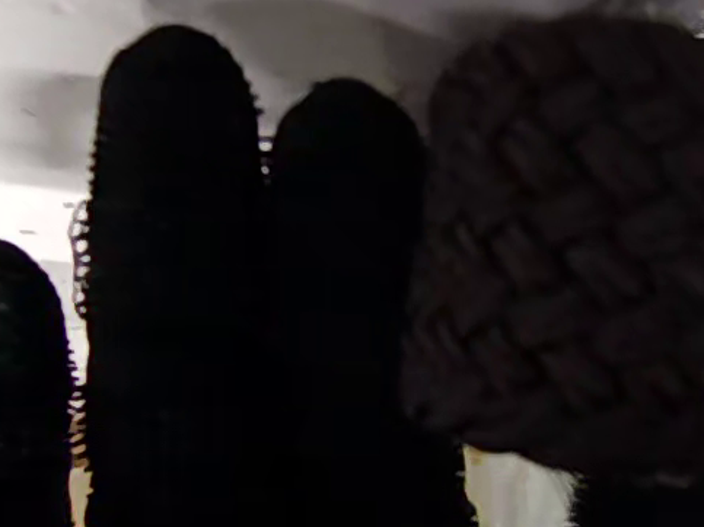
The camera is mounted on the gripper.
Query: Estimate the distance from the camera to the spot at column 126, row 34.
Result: roughly 9.0 cm
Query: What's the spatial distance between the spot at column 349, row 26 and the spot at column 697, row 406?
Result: roughly 5.6 cm
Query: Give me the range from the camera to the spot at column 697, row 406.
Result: roughly 6.5 cm
